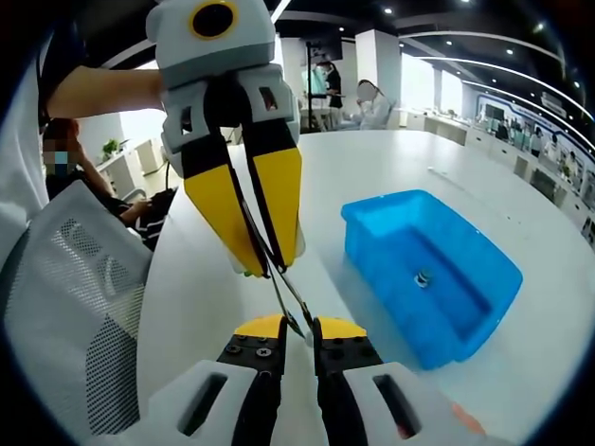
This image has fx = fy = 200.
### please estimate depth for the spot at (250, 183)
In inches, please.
Around 14.7 inches.

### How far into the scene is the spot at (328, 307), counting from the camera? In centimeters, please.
Around 15.8 centimeters.

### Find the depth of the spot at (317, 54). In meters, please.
Around 1.357 meters.

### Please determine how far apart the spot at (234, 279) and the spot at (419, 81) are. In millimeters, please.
Around 5557 millimeters.

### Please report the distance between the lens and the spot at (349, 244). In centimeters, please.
Around 19.3 centimeters.

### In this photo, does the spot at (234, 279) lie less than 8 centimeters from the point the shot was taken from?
No.

